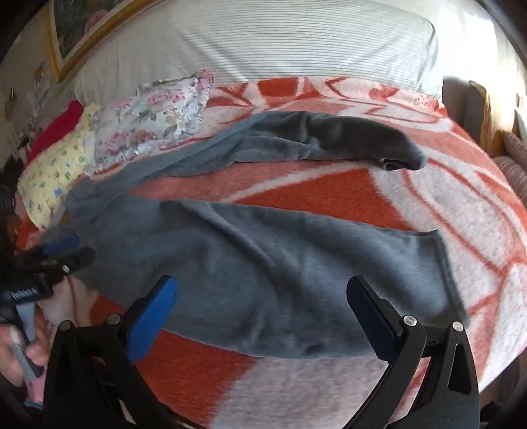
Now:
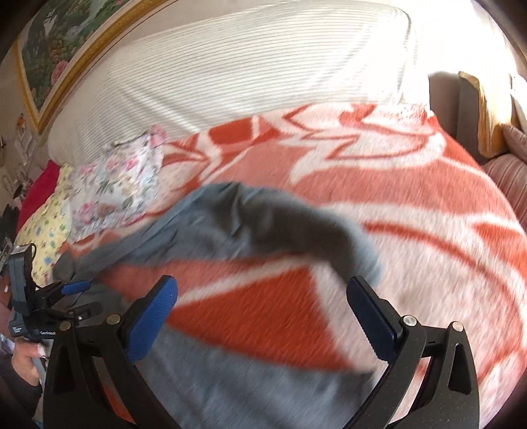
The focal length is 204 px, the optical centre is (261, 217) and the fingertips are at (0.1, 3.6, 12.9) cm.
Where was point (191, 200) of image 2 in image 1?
[250, 123]
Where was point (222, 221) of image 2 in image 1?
[288, 136]
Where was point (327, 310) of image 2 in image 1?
[388, 195]
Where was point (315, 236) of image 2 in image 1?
[378, 140]
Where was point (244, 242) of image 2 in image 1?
[314, 146]
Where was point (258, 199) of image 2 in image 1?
[327, 118]
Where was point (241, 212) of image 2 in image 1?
[309, 128]
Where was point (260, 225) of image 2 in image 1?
[329, 134]
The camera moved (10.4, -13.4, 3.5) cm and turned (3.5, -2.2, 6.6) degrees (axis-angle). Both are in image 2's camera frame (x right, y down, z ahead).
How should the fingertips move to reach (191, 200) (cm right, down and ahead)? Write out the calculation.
In image 1: (250, 123)
Lens distortion: too large to triangulate
Depth by eye ≈ 34.3 cm
Right of the camera ≈ -12.3 cm
Down from the camera ≈ -3.1 cm
Offset = (right, down, depth) - fingertips = (-12.3, -3.1, 34.3) - (0.1, 3.6, 12.9) = (-12.4, -6.7, 21.4) cm
Between the fingers? no
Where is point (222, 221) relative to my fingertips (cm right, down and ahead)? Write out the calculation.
In image 1: (288, 136)
Lens distortion: too large to triangulate
Depth by eye ≈ 30.3 cm
Right of the camera = (x - centre x) · depth / focal length = (222 - 261) · 30.3 / 204 = -5.8 cm
Down from the camera = (y - centre y) · depth / focal length = (221 - 217) · 30.3 / 204 = 0.6 cm
Offset = (right, down, depth) - fingertips = (-5.8, 0.6, 30.3) - (0.1, 3.6, 12.9) = (-5.9, -3.0, 17.4) cm
Between the fingers? no
